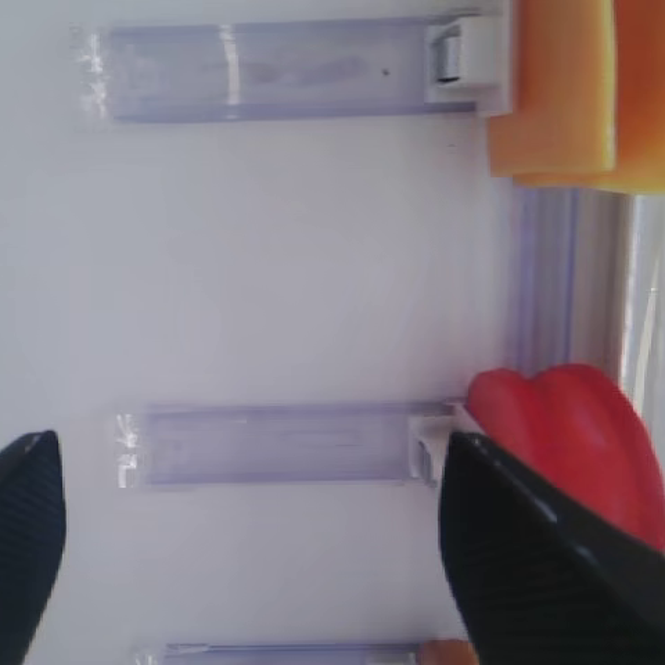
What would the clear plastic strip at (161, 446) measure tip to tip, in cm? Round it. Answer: 13 cm
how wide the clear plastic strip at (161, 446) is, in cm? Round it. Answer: 3 cm
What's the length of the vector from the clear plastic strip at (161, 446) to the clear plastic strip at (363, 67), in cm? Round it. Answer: 17 cm
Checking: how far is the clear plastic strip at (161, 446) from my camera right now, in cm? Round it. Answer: 29 cm
